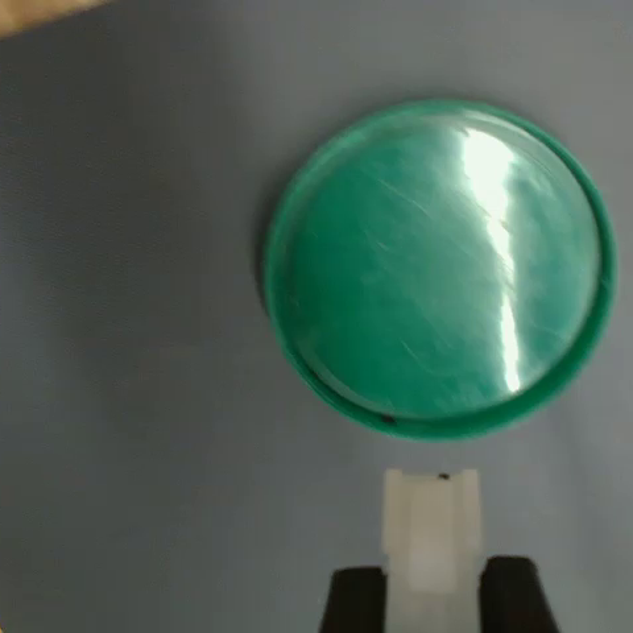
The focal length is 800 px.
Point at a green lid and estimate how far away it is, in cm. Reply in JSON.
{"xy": [438, 264], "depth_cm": 19.9}
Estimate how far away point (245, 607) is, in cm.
23.6
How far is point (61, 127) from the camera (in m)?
0.188
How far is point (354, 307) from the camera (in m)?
0.202
